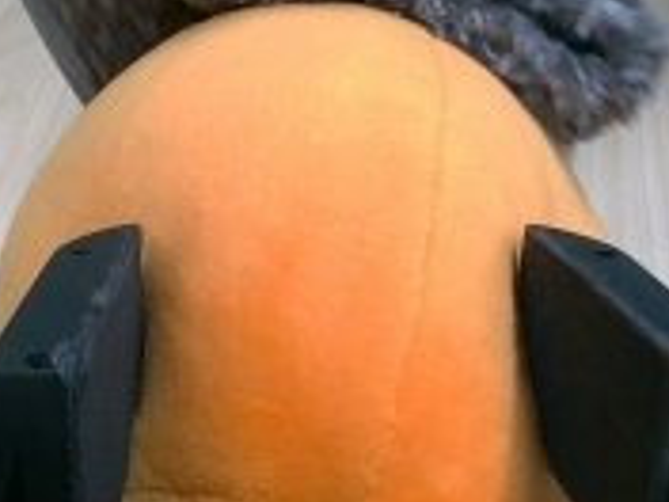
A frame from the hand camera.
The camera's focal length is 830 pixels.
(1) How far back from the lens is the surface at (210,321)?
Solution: Approximately 90 millimeters.
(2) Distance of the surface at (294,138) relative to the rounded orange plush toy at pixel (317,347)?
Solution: Approximately 26 millimeters.
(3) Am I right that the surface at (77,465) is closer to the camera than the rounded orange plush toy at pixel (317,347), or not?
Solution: Yes.
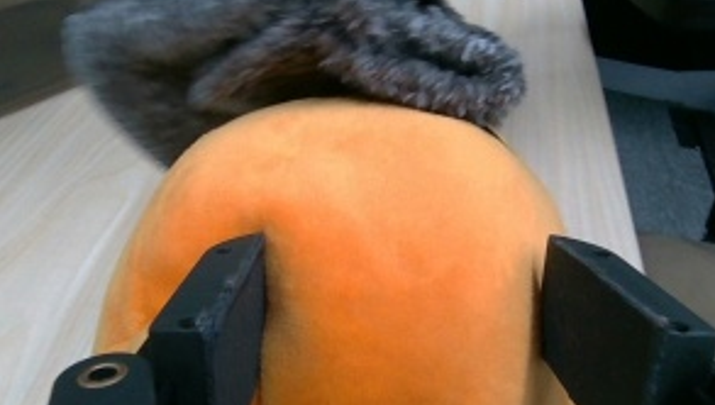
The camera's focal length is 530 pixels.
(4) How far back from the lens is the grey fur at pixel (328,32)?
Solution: Approximately 130 millimeters.
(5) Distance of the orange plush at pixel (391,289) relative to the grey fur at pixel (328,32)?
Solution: Approximately 69 millimeters.
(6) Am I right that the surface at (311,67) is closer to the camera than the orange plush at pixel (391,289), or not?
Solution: No.
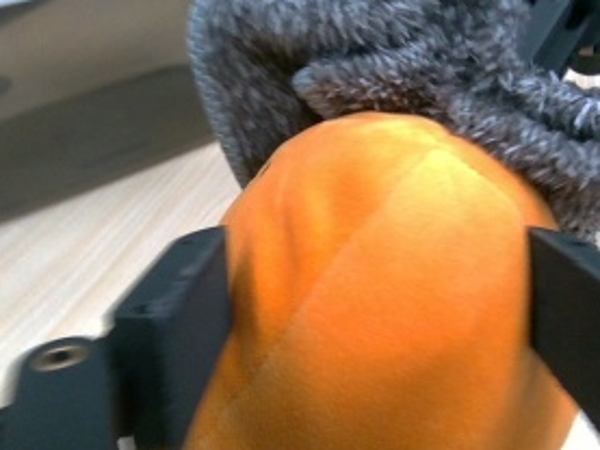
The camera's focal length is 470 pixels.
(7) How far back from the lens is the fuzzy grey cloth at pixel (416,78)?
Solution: Approximately 110 millimeters.
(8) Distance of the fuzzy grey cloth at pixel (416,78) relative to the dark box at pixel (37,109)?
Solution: Approximately 221 millimeters.
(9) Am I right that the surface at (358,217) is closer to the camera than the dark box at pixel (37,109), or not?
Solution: Yes.
